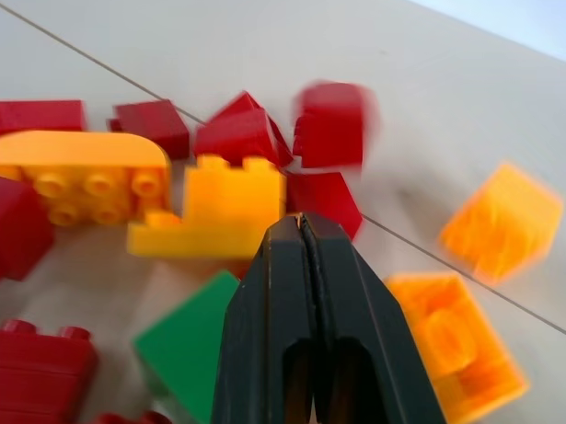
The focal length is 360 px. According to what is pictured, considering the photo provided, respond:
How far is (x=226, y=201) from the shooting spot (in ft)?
0.425

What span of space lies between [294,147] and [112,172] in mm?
78

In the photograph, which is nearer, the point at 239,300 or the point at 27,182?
the point at 239,300

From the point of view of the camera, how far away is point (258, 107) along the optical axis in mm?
180

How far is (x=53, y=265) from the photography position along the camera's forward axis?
0.134 meters

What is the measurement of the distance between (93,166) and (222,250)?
53 mm

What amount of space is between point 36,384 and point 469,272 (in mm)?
173

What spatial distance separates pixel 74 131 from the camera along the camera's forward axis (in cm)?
14.3

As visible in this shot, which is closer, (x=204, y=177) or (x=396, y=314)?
(x=396, y=314)

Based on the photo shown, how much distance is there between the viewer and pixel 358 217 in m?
0.164

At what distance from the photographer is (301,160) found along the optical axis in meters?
0.171

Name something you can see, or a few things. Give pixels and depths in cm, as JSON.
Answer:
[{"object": "green block", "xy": [189, 348], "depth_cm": 9.6}]

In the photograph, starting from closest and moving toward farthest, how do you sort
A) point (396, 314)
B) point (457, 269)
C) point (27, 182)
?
1. point (396, 314)
2. point (27, 182)
3. point (457, 269)

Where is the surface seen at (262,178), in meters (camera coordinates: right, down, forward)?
(-0.007, -0.012, 0.134)

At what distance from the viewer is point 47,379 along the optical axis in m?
0.095

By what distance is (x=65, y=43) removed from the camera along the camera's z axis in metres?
0.236

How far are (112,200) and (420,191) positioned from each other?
151mm

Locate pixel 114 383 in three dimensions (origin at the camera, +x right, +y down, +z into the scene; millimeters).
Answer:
(-53, 54, 113)
